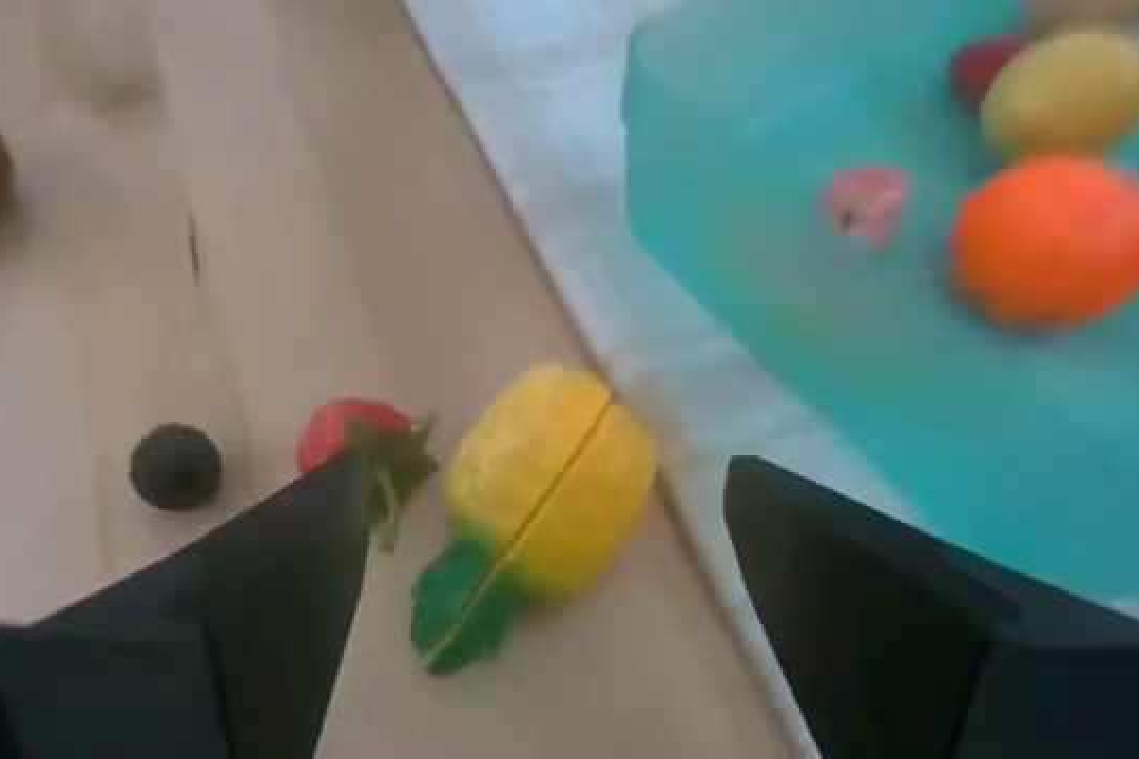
- the yellow ridged toy fruit located at (553, 460) aperture needed (centimeters): 4.4
- nearer of the yellow ridged toy fruit located at (553, 460) and the red toy strawberry: yellow ridged toy fruit
- gripper opening for the small black toy berry (centimeters): 2.4
- estimated 3D distance, the yellow ridged toy fruit located at (553, 460) to the small black toy berry located at (174, 460) (centimeters): 10.4
- est. length of the yellow ridged toy fruit located at (553, 460) (centimeters): 7.9
